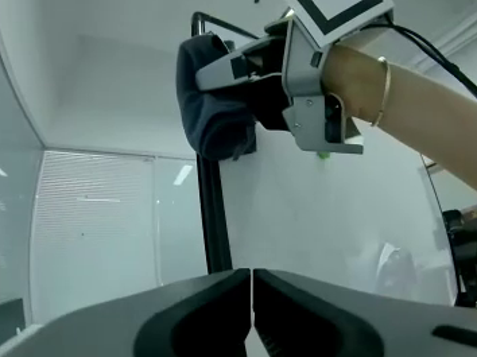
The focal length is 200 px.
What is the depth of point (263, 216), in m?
0.212
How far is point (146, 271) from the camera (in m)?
1.610
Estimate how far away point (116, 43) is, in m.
2.008
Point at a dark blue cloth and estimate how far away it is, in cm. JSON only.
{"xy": [217, 120], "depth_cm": 17.4}
